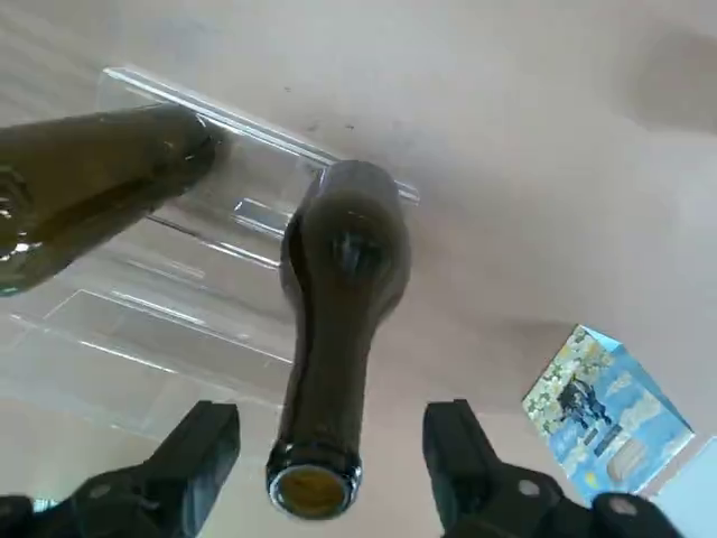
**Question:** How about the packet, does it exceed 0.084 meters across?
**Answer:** Yes.

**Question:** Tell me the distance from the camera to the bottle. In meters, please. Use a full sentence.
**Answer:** The distance between the lens and the bottle is 0.223 meters.

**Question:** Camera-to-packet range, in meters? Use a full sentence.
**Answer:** The packet appears at a camera distance of 0.402 meters.

